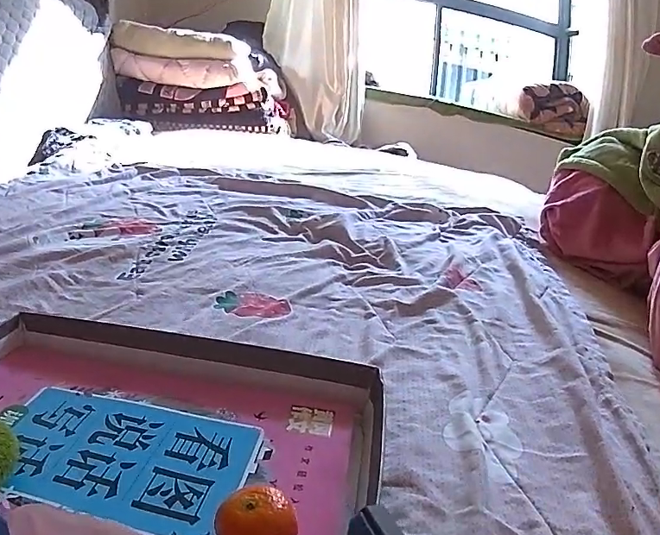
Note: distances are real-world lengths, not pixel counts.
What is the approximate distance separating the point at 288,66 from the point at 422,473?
250.8 cm

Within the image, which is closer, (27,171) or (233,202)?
(233,202)

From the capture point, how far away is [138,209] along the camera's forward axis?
0.77 meters

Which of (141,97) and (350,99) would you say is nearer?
(141,97)

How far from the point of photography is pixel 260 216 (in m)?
0.79

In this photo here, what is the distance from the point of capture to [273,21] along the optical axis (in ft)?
8.33

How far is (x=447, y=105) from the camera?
2.79 m

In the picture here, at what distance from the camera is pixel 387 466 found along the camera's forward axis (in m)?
0.32

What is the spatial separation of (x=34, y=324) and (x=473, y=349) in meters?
0.40

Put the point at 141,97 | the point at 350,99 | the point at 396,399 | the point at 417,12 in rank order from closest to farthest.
the point at 396,399, the point at 141,97, the point at 350,99, the point at 417,12

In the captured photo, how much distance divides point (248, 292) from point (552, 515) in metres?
0.37

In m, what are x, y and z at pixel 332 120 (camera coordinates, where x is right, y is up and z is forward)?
(0.040, 0.737, 2.610)

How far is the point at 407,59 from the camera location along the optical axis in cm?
334.0

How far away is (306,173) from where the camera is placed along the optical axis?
3.883 ft

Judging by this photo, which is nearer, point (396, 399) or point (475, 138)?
point (396, 399)

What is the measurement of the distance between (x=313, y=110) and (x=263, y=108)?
0.69 m

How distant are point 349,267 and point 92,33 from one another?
4.940ft

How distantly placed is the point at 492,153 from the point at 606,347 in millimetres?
2414

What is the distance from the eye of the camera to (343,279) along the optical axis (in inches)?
24.53

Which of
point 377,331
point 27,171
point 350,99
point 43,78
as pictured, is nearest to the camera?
point 377,331

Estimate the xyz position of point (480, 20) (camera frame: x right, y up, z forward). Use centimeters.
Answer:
(110.6, 168.1, 324.2)

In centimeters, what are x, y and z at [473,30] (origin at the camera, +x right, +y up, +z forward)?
(105.4, 161.2, 327.9)

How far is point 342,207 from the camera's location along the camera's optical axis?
2.971 ft
